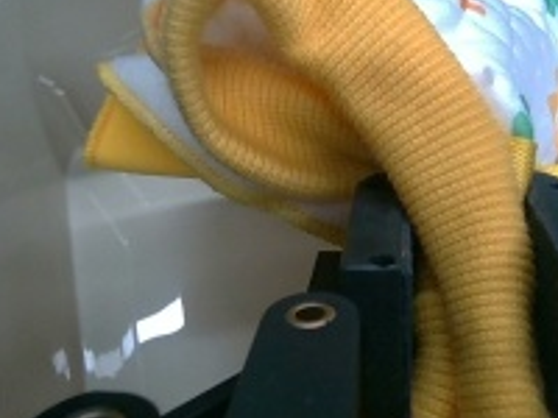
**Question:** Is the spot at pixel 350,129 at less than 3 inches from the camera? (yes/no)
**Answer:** No

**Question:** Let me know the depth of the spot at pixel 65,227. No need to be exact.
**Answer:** Around 24 centimeters

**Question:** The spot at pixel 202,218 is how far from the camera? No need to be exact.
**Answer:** Around 24 centimeters

